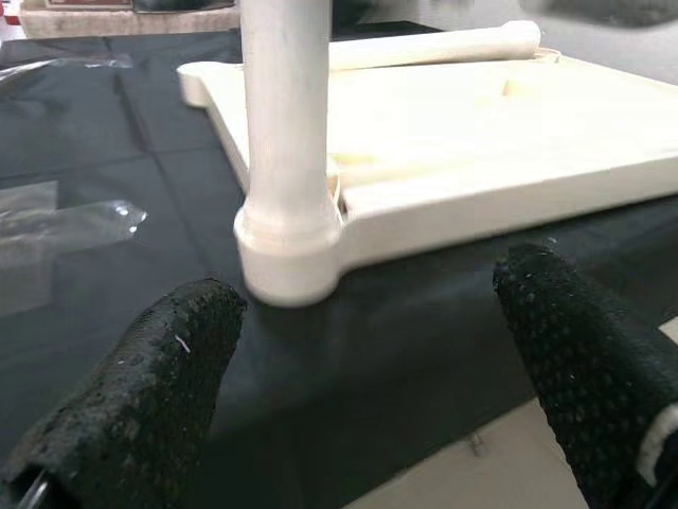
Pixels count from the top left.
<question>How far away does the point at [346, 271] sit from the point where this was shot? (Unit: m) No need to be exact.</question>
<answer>0.25 m.</answer>
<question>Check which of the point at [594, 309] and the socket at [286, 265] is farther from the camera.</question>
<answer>The socket at [286, 265].</answer>
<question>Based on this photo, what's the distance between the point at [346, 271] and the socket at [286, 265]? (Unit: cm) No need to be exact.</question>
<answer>5 cm.</answer>
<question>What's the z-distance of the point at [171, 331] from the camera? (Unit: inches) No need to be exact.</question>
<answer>3 in.</answer>
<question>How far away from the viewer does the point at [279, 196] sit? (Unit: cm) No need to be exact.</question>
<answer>19 cm.</answer>
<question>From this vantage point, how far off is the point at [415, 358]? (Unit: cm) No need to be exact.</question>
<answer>21 cm.</answer>
